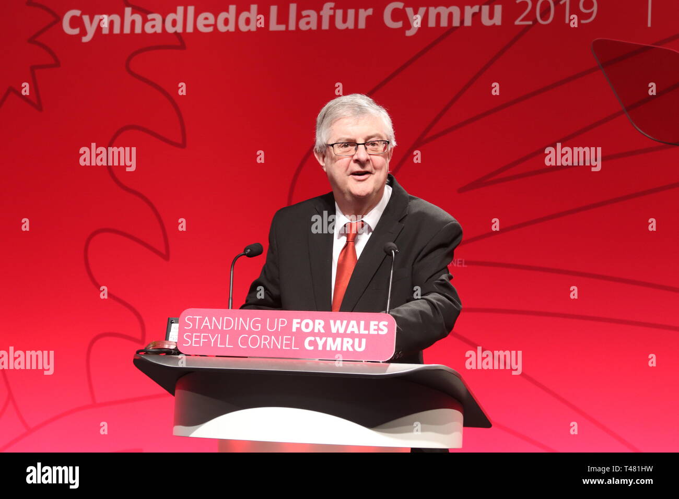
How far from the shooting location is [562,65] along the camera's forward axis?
3547mm

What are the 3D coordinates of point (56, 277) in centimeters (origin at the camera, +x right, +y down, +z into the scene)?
(-156, 16, 391)

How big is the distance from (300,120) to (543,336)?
167 cm

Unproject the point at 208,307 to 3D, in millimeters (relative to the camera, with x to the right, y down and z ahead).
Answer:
(-699, 308, 3791)

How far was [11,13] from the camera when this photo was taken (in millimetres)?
4043

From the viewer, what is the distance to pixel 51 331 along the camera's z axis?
12.7 feet

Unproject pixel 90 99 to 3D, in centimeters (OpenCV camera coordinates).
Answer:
(-137, -83, 391)

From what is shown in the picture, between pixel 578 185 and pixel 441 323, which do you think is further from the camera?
pixel 578 185

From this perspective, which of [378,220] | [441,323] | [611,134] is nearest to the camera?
[441,323]

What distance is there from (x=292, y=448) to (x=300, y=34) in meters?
2.71

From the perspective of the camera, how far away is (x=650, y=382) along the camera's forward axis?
11.1ft

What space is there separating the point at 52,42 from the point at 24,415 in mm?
2062

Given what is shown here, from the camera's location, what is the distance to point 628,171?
3.46 m

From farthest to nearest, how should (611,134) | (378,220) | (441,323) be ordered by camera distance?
1. (611,134)
2. (378,220)
3. (441,323)

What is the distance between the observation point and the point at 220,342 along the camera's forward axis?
5.66 ft

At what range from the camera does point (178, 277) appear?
150 inches

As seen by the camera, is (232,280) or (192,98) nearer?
(232,280)

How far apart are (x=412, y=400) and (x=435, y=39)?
2.50 meters

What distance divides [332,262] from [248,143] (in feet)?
5.29

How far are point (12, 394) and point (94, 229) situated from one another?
100 cm

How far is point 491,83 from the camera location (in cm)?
360

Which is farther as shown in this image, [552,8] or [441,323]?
[552,8]
